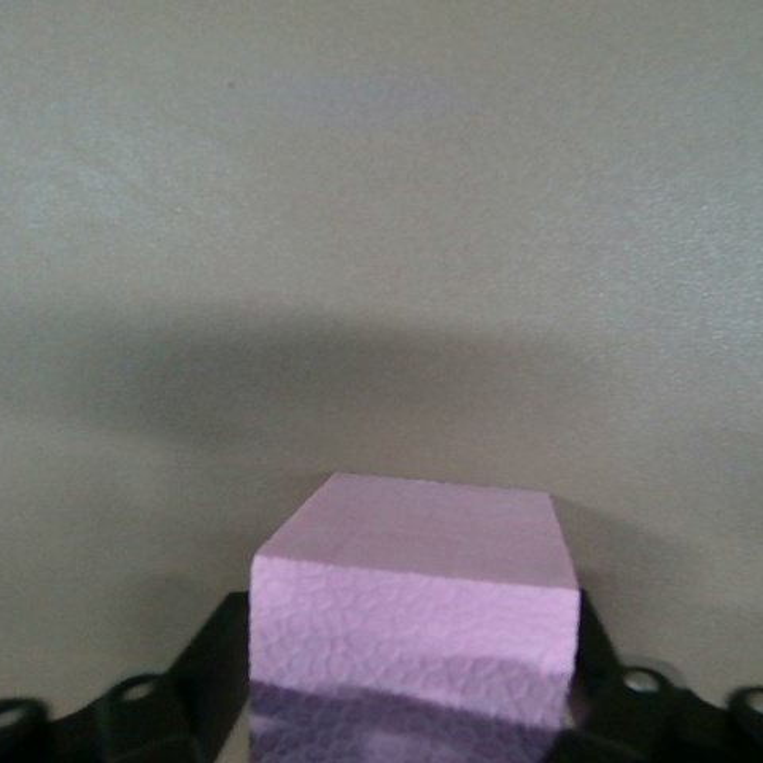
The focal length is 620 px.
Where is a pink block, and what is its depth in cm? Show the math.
Location: (415, 604)
Opposite edges: (251, 618), (577, 618)
Size in pixels = 577 - 251 = 326 px
True size ~ 5.9 cm
Depth = focal length * true size / size in pixels = 620 * 5.9 / 326 = 11.2 cm
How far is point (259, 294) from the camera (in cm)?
16.6
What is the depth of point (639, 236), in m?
0.157
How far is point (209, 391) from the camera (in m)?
0.171
